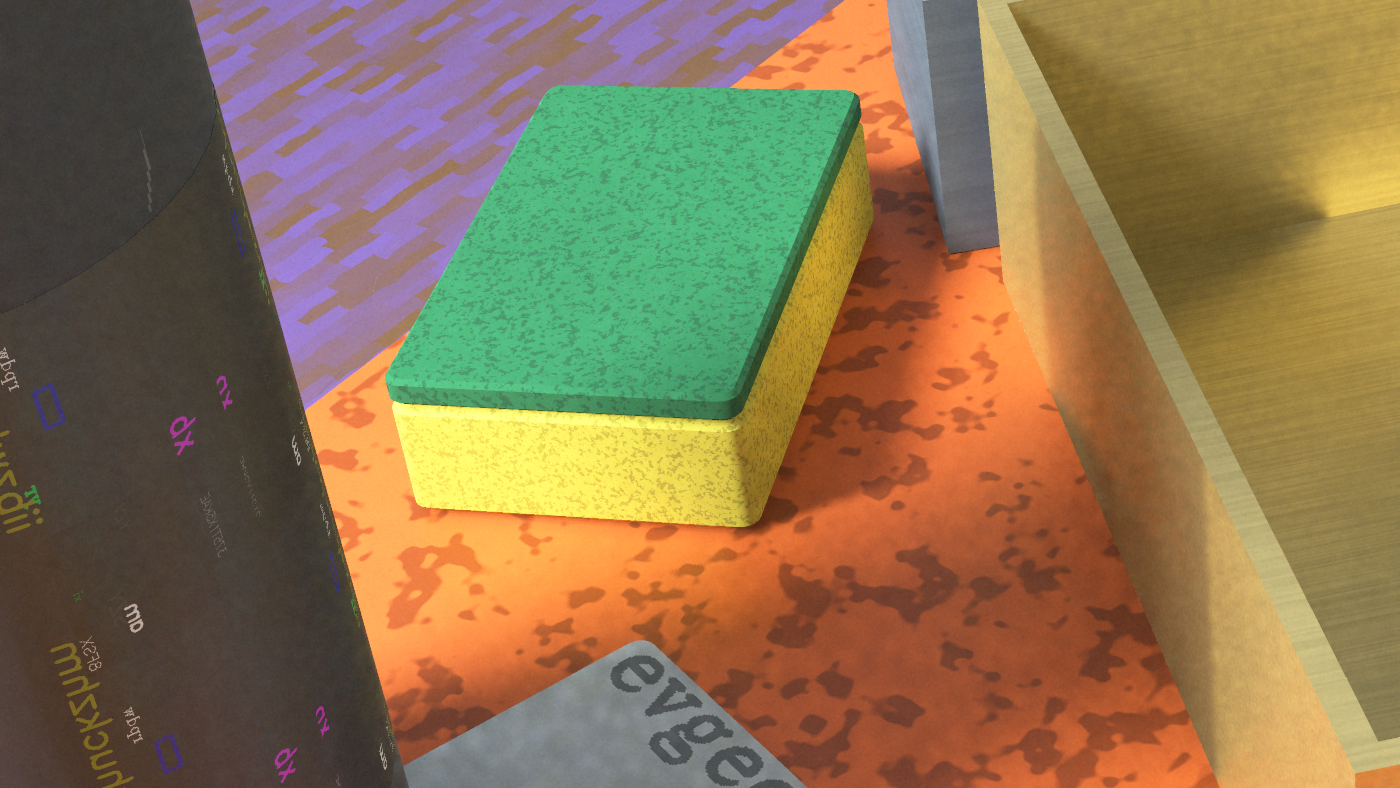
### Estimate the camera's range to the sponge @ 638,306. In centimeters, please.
53.8cm

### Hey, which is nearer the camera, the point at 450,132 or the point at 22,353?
the point at 22,353

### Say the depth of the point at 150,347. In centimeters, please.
35.5cm

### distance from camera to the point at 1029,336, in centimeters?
56.5cm

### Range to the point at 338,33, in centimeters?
217.9cm

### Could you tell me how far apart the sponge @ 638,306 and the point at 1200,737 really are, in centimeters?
13.8cm

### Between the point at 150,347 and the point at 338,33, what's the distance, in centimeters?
185.6cm

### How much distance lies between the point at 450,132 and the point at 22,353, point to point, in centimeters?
170.7cm

